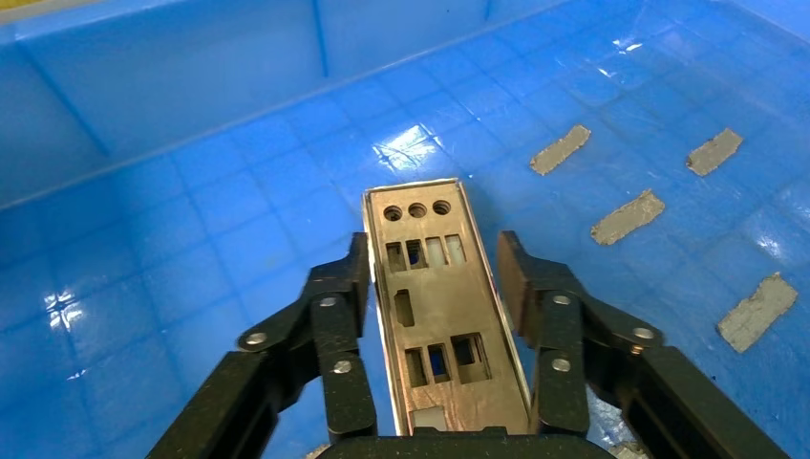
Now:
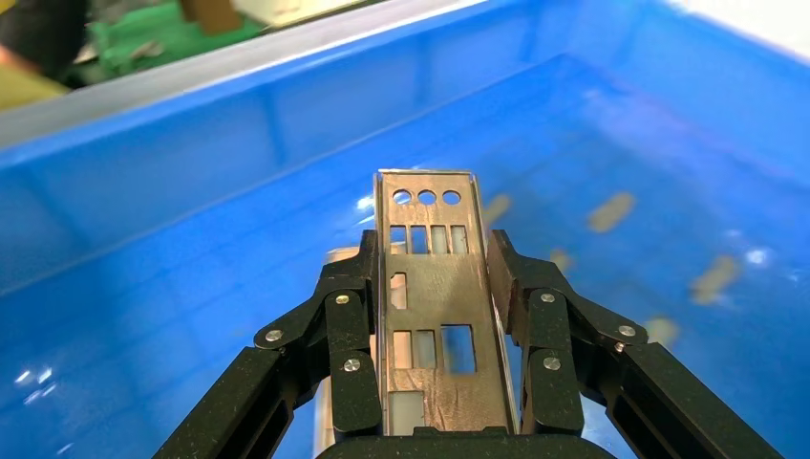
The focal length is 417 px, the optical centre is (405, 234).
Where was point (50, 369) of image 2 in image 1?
[67, 289]
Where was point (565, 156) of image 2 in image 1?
[656, 86]
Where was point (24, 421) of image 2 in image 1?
[37, 341]
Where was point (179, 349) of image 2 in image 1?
[204, 276]
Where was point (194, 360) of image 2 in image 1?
[221, 290]
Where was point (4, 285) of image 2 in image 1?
[17, 194]
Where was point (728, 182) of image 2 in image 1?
out of view
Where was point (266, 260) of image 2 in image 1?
[303, 184]
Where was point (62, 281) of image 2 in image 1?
[79, 195]
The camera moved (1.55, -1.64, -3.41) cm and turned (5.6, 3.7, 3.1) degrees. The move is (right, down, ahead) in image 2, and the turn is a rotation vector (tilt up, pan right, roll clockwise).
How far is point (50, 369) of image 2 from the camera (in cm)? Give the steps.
In image 1: (67, 289)
Lens distortion: small
Without the rotation = (67, 289) rotated by (-5.6, -3.7, -3.1) degrees = (17, 356)
Shift in x = 17 - 50 = -33 px
Pixels from centre = 17 - 405 = -388 px
Depth = (focal length * move right - pixels from centre * move ahead) / shift = (417 * 1.55 - (-388) * (-3.41)) / (-33) = (646.35 - 1323.08) / (-33) = -676.73 / (-33) = 20.5 cm
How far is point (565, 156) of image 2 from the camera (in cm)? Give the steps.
In image 1: (656, 86)
Lens distortion: small
Without the rotation = (656, 86) rotated by (-5.6, -3.7, -3.1) degrees = (607, 123)
Shift in x = 607 - 565 = 42 px
Pixels from centre = 607 - 405 = 202 px
Depth = (focal length * move right - pixels from centre * move ahead) / shift = (417 * 1.55 - 202 * (-3.41)) / 42 = (646.35 - (-688.82)) / 42 = 1335.17 / 42 = 31.8 cm
